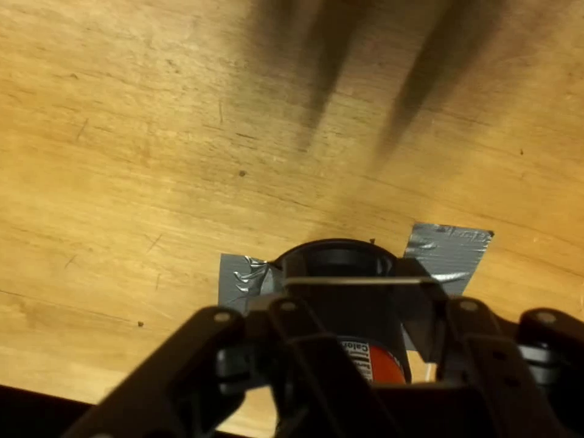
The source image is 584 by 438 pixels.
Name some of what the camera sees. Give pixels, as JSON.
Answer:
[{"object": "elastic", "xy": [360, 280]}]

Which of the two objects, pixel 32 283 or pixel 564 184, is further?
pixel 32 283

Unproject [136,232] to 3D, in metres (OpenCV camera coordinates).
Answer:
(-0.102, 0.009, 0.288)

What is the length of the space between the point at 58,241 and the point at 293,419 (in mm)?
261

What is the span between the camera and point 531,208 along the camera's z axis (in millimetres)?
267

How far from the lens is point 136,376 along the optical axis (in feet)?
0.308

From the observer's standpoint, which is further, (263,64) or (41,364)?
(41,364)

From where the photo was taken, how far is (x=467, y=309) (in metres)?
0.126

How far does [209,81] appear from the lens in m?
0.222

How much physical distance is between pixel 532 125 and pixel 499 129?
0.016 meters

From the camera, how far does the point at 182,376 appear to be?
0.308ft

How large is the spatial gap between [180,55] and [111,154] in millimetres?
74

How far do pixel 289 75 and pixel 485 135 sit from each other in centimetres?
10.7

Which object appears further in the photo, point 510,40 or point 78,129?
point 78,129

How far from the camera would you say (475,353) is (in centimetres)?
9.8

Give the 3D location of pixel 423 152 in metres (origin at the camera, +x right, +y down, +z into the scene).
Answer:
(0.071, -0.036, 0.245)

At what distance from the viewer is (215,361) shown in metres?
0.105

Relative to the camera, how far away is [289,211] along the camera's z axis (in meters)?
0.274
